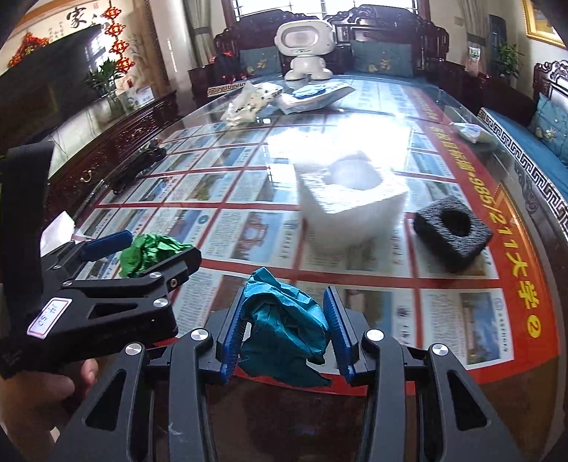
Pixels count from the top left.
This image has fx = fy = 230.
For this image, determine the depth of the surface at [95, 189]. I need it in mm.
380 millimetres
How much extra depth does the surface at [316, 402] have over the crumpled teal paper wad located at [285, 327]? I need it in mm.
22 millimetres
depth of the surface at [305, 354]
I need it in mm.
88 millimetres
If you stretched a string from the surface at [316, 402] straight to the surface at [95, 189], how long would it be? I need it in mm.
567 millimetres
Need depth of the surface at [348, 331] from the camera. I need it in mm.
78 millimetres
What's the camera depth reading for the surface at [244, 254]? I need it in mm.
209 millimetres
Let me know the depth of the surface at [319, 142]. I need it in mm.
347 millimetres
